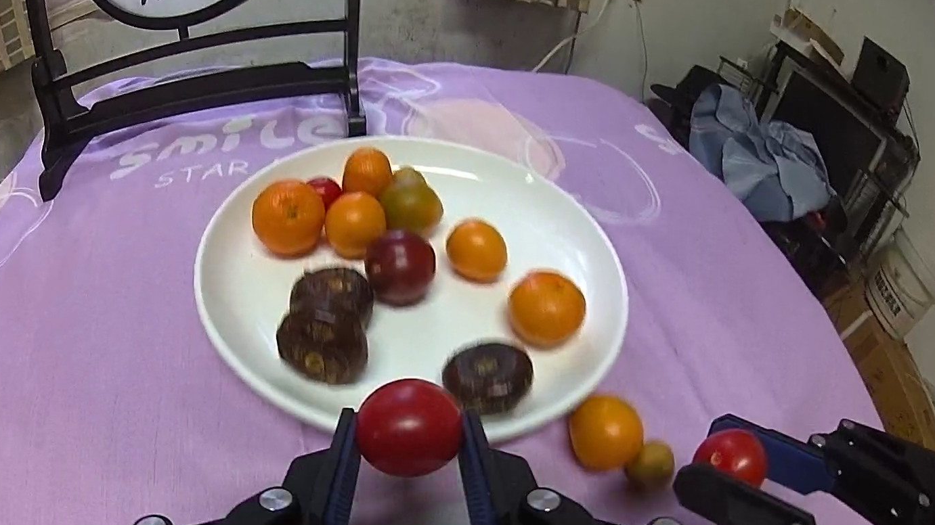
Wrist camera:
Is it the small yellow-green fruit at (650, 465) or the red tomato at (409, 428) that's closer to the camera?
the red tomato

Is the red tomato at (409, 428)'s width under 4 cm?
yep

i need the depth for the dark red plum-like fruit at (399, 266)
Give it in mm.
216 mm

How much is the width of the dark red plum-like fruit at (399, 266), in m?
0.038 m

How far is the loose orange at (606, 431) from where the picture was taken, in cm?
17.2 cm

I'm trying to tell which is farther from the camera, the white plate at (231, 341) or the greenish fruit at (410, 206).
the greenish fruit

